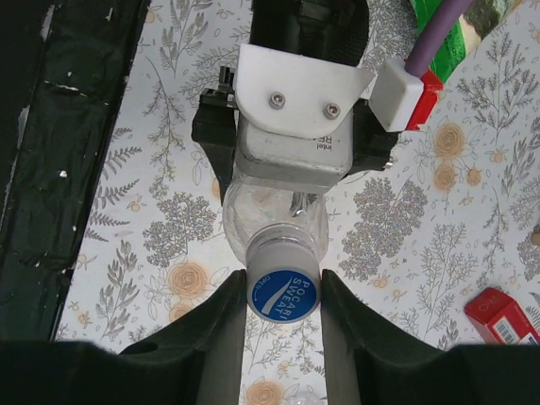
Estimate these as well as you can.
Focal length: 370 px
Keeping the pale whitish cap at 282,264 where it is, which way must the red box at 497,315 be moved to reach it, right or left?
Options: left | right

left

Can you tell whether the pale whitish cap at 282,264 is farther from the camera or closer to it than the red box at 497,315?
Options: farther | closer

closer

